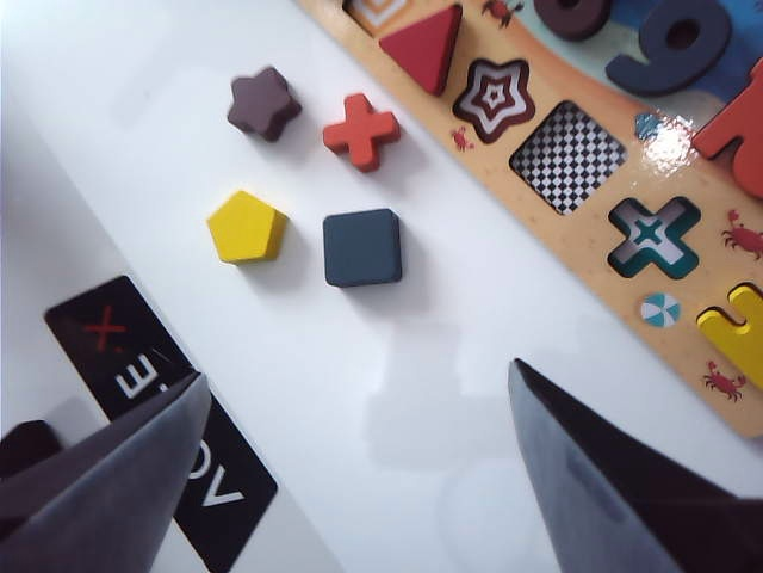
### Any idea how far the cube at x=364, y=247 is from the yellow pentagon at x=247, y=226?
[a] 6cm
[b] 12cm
a

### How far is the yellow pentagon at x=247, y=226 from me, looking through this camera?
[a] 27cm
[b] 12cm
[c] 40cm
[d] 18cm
a

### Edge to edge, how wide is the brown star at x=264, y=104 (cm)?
3cm

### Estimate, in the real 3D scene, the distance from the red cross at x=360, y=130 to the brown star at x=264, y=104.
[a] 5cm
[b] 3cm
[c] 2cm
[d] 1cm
a

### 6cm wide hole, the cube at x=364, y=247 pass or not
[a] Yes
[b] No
a

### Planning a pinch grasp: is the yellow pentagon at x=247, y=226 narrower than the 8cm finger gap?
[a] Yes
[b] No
a

